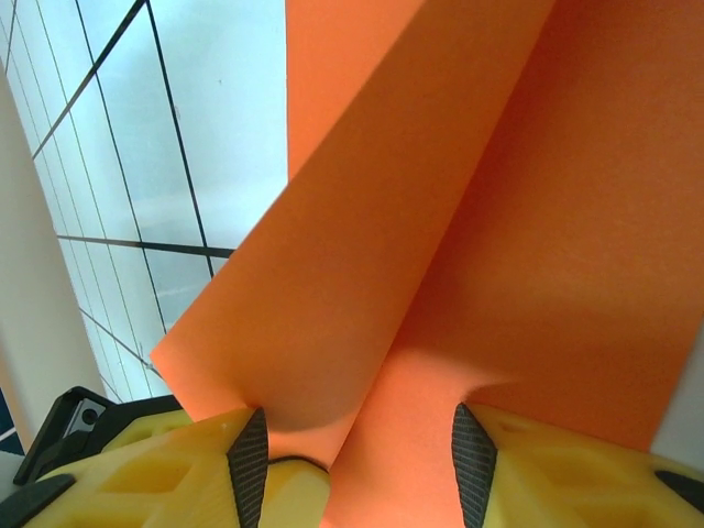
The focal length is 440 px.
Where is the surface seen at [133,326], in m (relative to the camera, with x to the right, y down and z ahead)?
(-0.173, 0.046, 0.344)

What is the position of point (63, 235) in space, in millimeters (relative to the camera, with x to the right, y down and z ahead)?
(-351, -40, 524)

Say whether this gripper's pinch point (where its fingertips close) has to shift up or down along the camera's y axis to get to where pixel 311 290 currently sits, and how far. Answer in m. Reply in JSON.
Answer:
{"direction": "up", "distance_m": 0.030}

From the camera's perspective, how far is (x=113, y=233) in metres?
0.310

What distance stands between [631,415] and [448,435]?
4.1 cm

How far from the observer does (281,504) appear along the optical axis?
0.340 feet

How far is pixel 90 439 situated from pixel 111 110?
17.7 centimetres

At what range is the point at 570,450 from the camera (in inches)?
2.74

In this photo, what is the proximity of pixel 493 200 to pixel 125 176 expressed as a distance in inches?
9.15

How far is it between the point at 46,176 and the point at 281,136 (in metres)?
0.503

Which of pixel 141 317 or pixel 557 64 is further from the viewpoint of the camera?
pixel 141 317

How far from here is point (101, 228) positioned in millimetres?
338

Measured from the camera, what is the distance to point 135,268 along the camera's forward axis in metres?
0.287

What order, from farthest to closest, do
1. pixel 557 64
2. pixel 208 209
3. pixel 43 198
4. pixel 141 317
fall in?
pixel 43 198, pixel 141 317, pixel 208 209, pixel 557 64

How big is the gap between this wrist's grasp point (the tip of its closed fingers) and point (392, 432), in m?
0.025

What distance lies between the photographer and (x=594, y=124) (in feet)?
0.202

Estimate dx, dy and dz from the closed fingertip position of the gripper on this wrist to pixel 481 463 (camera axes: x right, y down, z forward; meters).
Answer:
(0.022, 0.002, -0.013)

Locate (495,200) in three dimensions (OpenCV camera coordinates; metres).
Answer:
(0.025, -0.012, 0.076)

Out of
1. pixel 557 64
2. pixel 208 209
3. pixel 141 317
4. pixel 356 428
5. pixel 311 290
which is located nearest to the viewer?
pixel 557 64

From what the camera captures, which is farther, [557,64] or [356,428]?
[356,428]

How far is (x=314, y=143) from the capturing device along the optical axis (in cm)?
10.9

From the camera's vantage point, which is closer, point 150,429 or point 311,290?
point 311,290

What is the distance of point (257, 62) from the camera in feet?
0.391

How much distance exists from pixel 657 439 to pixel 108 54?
0.260 metres

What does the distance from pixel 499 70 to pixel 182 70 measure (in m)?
0.129

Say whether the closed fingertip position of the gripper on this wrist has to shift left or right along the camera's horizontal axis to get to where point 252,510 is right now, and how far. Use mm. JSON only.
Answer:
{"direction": "left", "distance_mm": 22}

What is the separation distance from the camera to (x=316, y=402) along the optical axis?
9.8 cm
